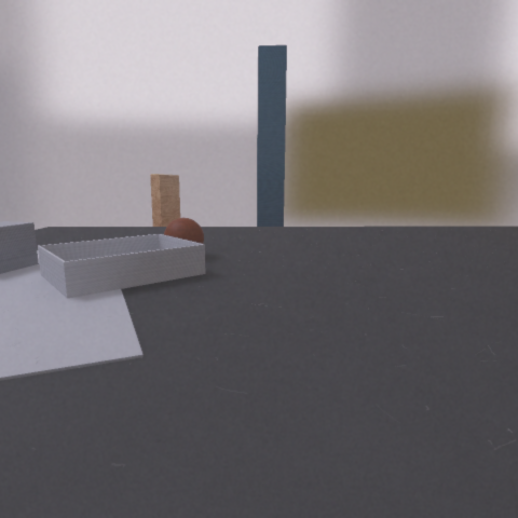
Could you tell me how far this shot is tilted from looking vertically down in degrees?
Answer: 78 deg
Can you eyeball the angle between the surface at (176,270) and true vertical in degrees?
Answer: 0 deg
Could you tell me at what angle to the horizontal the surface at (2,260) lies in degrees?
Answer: 90 deg
